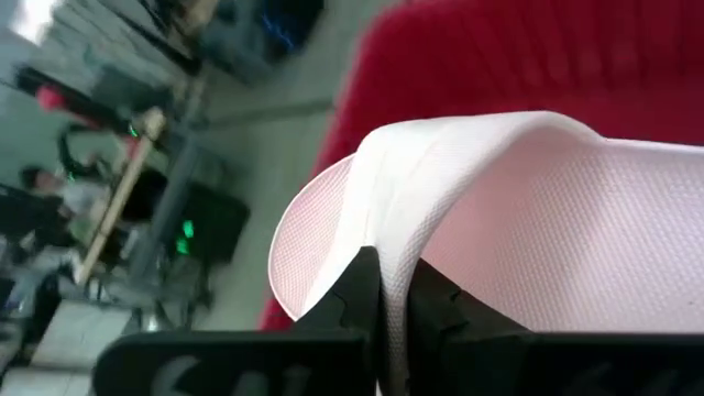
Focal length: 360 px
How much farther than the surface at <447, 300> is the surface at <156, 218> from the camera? 2323 millimeters
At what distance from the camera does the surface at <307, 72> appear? 2899 millimeters
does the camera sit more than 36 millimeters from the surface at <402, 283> yes
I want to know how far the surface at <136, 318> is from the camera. 2740 millimeters
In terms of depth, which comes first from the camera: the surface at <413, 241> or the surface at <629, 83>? the surface at <413, 241>
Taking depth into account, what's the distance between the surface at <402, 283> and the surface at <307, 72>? 3041 millimeters
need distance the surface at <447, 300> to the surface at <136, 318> 3291 millimeters
